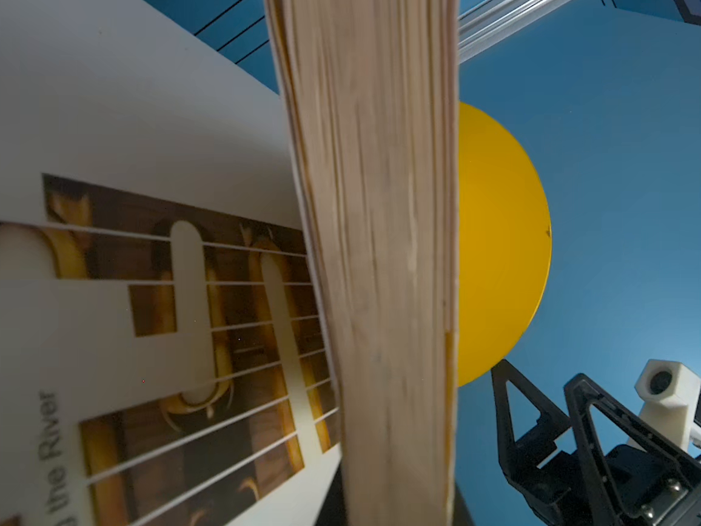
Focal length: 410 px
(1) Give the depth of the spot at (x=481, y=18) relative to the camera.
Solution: I'd say 568 mm.
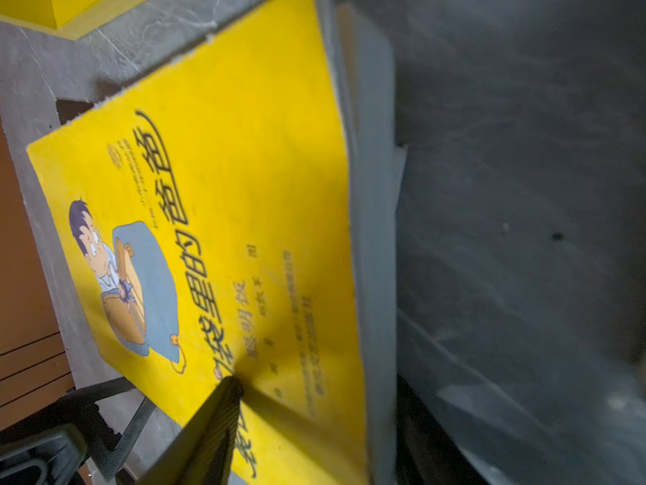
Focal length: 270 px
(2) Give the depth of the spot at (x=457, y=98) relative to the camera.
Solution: I'd say 69 mm.
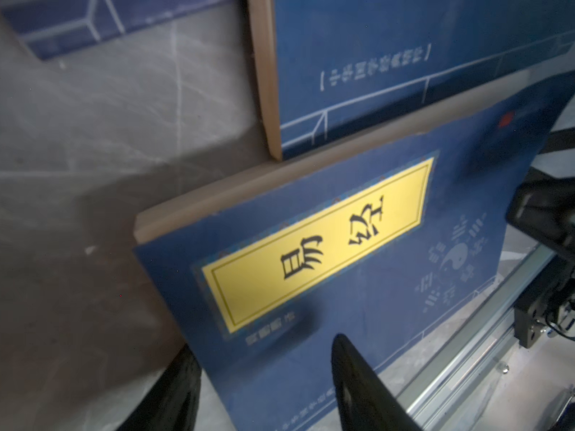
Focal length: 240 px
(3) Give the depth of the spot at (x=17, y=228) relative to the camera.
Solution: I'd say 59 mm.
